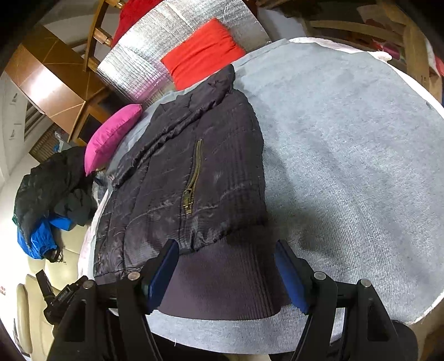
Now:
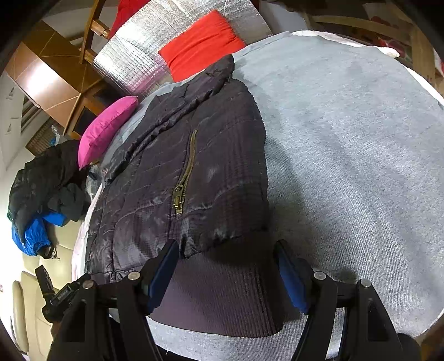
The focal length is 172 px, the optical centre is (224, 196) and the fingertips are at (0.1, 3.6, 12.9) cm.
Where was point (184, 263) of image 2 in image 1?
[192, 256]
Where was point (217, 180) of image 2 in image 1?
[222, 183]
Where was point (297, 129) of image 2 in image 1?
[290, 137]
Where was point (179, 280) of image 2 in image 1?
[186, 274]
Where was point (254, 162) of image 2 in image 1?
[253, 167]
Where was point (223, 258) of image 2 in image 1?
[227, 248]
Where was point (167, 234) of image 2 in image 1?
[178, 231]
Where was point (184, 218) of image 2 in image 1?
[194, 216]
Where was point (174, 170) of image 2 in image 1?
[182, 175]
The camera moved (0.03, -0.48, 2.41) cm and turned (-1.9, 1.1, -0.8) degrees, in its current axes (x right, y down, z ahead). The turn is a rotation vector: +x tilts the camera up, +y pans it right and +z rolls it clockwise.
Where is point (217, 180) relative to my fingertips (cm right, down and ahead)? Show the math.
Same point in image 1: (222, 183)
Lens distortion: small
With the camera's turn undone = (222, 183) rotated by (1.9, -1.1, 0.8) degrees = (219, 177)
Disparity in y = 177 - 180 = -3 px, too small to triangulate
Estimated depth ≈ 14.3 cm
Right of the camera = (x - centre x) × depth / focal length = (217 - 224) × 14.3 / 172 = -0.6 cm
Down from the camera = (y - centre y) × depth / focal length = (180 - 196) × 14.3 / 172 = -1.3 cm
Offset = (right, down, depth) - fingertips = (-0.6, -1.3, 14.3) - (0.1, 3.6, 12.9) = (-0.7, -4.9, 1.4) cm
Between the fingers? no
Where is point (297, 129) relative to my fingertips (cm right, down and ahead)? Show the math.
Same point in image 1: (290, 137)
Lens distortion: too large to triangulate
Estimated depth ≈ 15.4 cm
Right of the camera ≈ 7.3 cm
Down from the camera ≈ -6.8 cm
Offset = (right, down, depth) - fingertips = (7.3, -6.8, 15.4) - (0.1, 3.6, 12.9) = (7.2, -10.4, 2.5) cm
Between the fingers? no
